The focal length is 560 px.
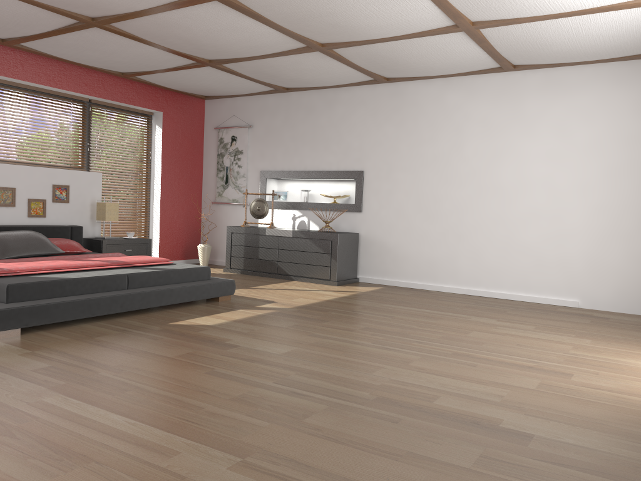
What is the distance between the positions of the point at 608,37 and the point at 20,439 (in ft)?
15.6

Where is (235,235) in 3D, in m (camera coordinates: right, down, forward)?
(-1.11, -0.07, 7.21)

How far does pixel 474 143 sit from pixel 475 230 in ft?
3.13

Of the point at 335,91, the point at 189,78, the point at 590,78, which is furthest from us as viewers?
the point at 335,91

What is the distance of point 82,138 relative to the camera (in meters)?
6.75

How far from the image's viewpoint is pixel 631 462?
201cm

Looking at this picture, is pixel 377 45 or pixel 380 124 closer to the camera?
pixel 377 45

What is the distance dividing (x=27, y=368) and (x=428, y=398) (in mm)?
1999

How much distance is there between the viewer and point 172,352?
3.22 meters

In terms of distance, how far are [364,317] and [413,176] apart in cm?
246

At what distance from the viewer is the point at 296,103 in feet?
24.1

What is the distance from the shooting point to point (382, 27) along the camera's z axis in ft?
14.5

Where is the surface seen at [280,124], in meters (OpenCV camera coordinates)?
(-0.54, -1.56, 7.48)

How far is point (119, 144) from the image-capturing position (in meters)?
7.27

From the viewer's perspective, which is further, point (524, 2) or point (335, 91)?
point (335, 91)

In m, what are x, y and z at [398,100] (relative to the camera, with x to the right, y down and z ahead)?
(0.92, -1.65, 6.56)

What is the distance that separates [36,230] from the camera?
230 inches

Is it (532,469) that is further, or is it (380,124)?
(380,124)

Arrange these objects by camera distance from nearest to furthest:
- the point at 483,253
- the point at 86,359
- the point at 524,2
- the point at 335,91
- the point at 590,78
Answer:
the point at 86,359 → the point at 524,2 → the point at 590,78 → the point at 483,253 → the point at 335,91

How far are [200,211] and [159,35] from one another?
3644 millimetres

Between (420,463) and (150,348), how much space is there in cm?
193

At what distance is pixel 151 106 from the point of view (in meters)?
7.36

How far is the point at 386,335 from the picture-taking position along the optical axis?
12.9ft
